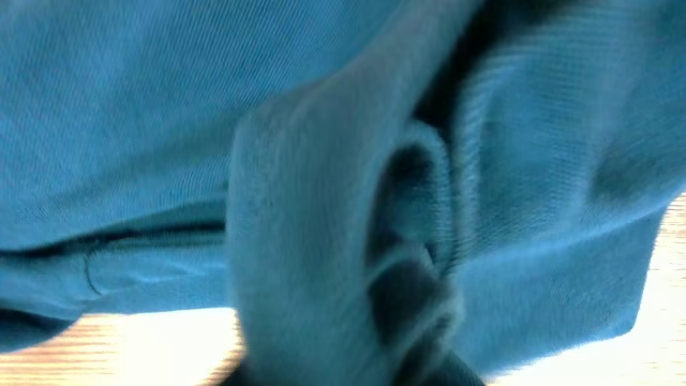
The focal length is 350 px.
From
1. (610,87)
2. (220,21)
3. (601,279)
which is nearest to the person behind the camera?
(220,21)

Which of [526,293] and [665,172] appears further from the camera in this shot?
[526,293]

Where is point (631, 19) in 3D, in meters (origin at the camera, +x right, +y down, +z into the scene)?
(0.107, -0.063, 0.126)

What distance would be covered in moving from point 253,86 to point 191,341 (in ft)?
0.578

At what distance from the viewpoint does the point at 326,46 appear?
127 mm

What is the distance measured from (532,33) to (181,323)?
0.235 metres

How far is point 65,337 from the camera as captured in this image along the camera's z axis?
222mm

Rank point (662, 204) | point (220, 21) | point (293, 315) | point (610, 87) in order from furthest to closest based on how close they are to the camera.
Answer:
point (662, 204), point (610, 87), point (220, 21), point (293, 315)

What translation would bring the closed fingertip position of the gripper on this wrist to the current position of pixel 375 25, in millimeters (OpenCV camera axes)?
(13, -94, 29)

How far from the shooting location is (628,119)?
0.478 feet

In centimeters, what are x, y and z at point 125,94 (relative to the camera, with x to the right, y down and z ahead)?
(-7.6, -3.4, 12.2)

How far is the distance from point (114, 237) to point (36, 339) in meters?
0.085

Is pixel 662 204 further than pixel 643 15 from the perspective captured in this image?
Yes

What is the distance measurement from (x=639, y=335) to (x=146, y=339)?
0.314 m

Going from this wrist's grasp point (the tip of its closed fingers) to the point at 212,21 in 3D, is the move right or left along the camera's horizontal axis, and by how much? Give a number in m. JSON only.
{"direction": "left", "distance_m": 0.043}

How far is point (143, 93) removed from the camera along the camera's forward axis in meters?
0.124

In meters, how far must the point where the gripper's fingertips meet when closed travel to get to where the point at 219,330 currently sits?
0.153

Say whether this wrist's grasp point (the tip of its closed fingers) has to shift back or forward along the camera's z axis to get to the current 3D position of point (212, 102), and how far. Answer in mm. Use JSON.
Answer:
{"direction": "forward", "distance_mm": 35}

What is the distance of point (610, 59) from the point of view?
132 millimetres

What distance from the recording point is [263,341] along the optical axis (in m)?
0.070

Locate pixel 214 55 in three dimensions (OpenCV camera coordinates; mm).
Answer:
(-44, -48, 122)

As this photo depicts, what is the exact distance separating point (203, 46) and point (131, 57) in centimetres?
2.4

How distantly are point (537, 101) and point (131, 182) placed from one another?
0.166 metres

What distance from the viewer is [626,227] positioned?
0.566 ft

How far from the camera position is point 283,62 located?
0.419 ft

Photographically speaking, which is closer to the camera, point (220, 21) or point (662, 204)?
point (220, 21)

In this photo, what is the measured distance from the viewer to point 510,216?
0.149m
